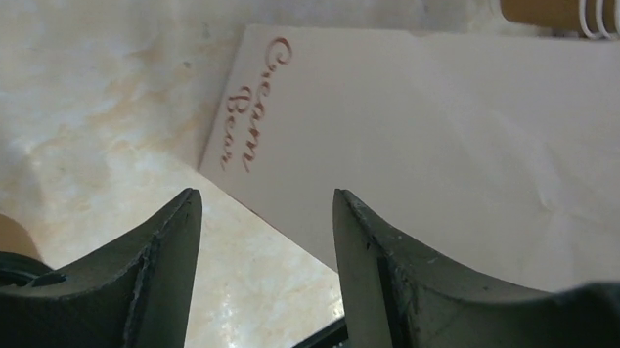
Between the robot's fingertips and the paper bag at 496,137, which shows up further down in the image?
the robot's fingertips
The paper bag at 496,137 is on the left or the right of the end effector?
right
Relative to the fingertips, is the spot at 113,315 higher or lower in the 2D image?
lower
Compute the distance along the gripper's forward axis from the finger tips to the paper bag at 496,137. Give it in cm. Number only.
2.7
